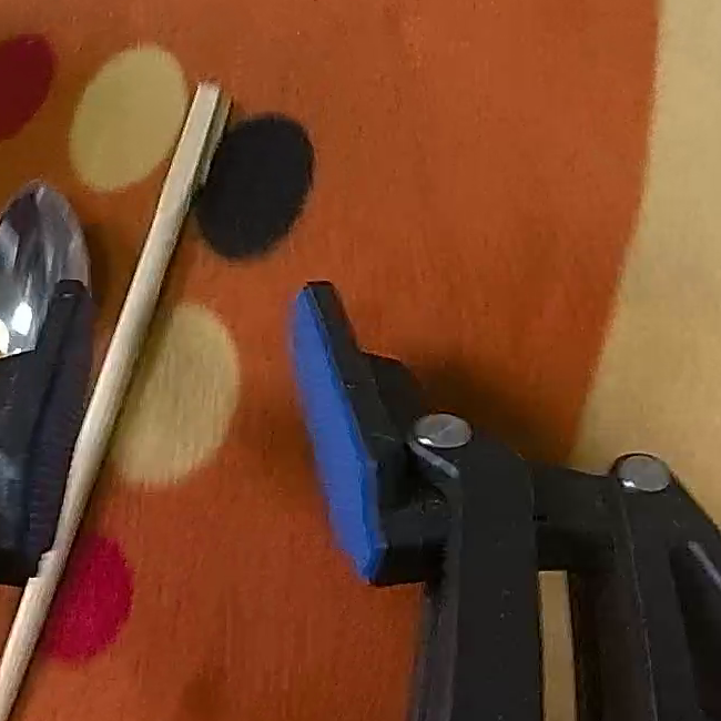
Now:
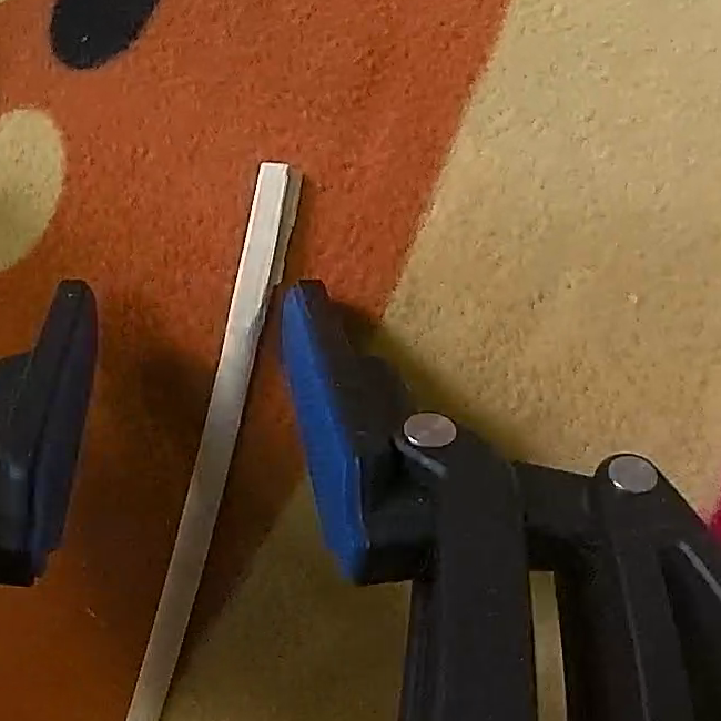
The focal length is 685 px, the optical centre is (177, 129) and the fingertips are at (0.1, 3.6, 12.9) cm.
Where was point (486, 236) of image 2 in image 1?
[648, 385]
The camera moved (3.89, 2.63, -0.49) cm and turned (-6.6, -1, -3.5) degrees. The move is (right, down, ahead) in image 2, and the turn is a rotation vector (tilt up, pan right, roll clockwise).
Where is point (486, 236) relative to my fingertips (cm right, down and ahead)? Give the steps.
In image 1: (648, 385)
Lens distortion: too large to triangulate
Estimated depth ≈ 12.2 cm
Right of the camera ≈ 6.0 cm
Down from the camera ≈ 2.1 cm
From the fingertips = (right, down, depth) - fingertips = (6.0, 2.1, 12.2) - (0.1, 3.6, 12.9) = (5.9, -1.5, -0.7) cm
If I closed now, would that point be between the fingertips? no
